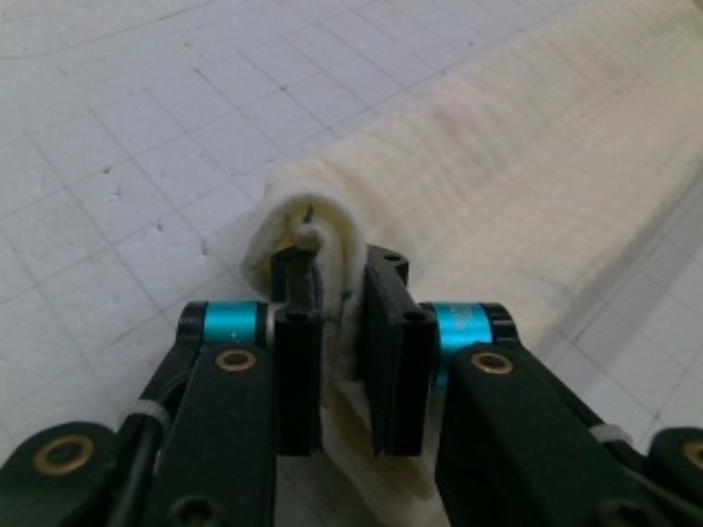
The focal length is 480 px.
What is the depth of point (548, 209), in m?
0.146
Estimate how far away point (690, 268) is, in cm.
14.9
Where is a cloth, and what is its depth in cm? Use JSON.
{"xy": [515, 178], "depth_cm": 15.7}
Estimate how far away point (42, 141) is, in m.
0.142
